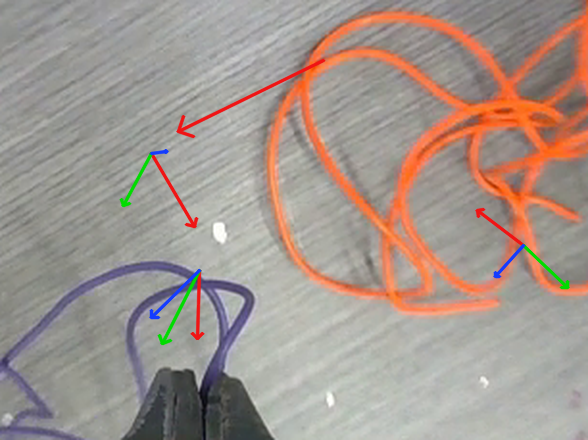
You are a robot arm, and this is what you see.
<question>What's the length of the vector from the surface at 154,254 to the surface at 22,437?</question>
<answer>0.066m</answer>
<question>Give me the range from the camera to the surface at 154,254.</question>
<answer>0.205m</answer>
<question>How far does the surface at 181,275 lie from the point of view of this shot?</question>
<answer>0.208m</answer>
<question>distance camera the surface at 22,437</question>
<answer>0.205m</answer>
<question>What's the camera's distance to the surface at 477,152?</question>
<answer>0.222m</answer>
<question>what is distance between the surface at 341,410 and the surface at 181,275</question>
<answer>0.065m</answer>
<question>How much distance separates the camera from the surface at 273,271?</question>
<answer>0.214m</answer>
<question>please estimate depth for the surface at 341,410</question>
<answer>0.227m</answer>
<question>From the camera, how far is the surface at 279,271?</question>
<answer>0.215m</answer>
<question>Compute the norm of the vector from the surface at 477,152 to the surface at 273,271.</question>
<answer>0.067m</answer>
